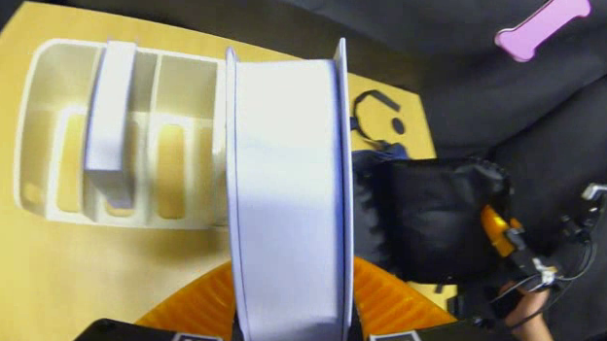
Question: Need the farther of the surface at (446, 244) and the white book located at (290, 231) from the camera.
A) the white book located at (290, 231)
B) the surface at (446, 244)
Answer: B

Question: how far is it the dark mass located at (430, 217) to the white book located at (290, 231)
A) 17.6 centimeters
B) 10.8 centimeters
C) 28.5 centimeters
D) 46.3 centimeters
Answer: D

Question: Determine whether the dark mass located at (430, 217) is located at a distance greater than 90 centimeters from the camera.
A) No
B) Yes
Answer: A

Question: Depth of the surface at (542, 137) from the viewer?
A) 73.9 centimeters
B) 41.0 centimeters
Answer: A

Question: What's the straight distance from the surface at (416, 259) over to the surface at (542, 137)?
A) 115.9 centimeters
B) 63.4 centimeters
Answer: B

